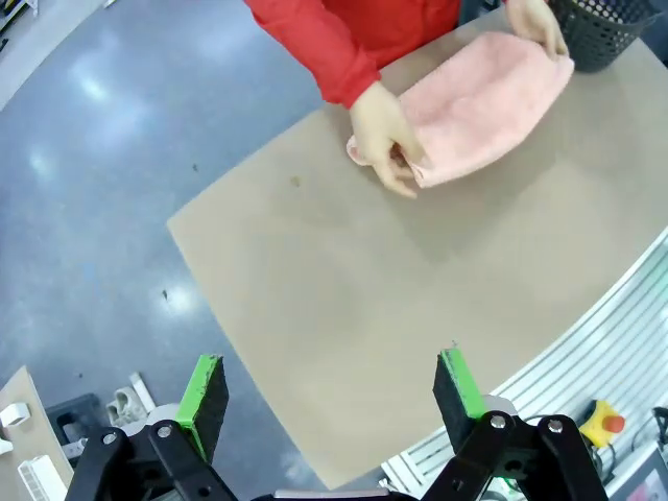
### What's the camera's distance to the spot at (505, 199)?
617 millimetres

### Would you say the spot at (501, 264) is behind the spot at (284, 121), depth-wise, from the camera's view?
Nope

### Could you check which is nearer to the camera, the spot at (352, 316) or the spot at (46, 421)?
The spot at (352, 316)

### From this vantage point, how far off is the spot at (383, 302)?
623 millimetres

